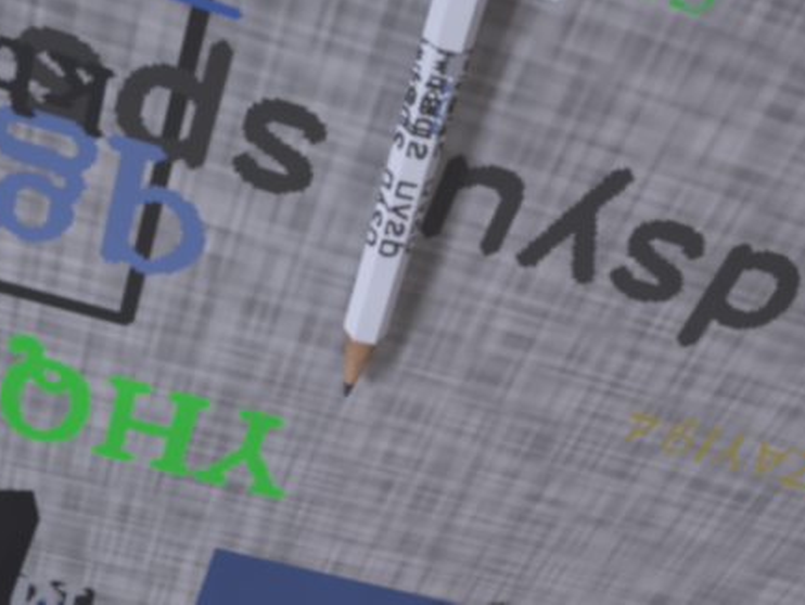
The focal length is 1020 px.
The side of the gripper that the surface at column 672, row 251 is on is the right.
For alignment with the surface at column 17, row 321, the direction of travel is left.
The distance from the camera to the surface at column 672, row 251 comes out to 20 cm.
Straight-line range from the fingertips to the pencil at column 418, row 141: 8 cm.
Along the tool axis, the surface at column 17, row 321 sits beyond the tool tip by 9 cm.
